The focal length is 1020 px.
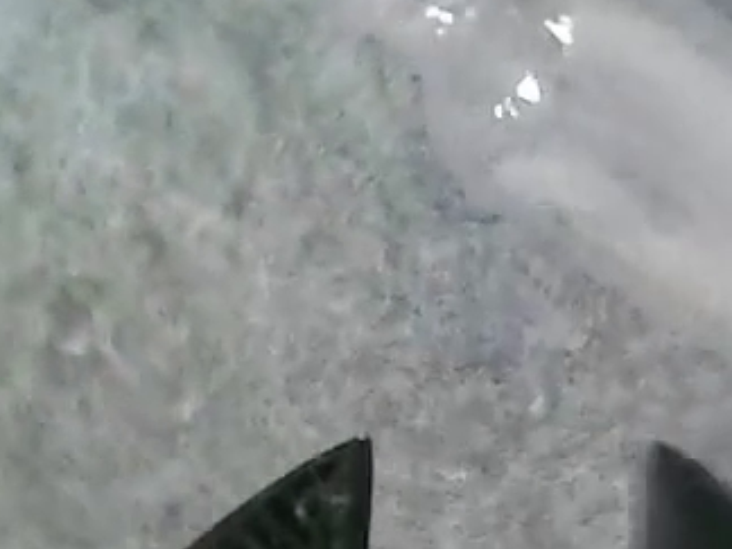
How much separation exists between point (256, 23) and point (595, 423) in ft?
0.314

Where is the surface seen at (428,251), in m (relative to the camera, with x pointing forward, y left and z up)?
(0.182, -0.011, 0.004)

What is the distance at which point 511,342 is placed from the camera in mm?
188

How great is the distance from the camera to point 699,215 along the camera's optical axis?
175mm

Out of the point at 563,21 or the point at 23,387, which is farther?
the point at 23,387

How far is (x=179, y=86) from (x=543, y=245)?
0.221 feet

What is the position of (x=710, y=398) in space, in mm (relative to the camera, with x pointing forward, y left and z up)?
(188, -66, -24)

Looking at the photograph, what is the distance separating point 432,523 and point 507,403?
3.2cm

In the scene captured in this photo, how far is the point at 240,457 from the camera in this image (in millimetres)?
202

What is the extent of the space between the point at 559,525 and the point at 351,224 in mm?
76

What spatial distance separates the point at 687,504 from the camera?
11.6cm

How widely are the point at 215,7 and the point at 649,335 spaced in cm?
9.5

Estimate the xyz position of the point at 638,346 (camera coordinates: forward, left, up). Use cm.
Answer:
(18.6, -5.1, -1.3)

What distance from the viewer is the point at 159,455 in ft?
0.666

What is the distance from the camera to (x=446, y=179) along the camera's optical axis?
6.98 inches

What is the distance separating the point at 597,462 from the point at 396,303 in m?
0.052

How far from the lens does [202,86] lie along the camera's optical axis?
175 mm

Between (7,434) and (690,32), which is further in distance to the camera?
(7,434)

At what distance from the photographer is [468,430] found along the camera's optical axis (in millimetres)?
196

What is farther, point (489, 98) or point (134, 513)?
point (134, 513)

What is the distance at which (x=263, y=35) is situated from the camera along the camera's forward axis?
6.74 inches
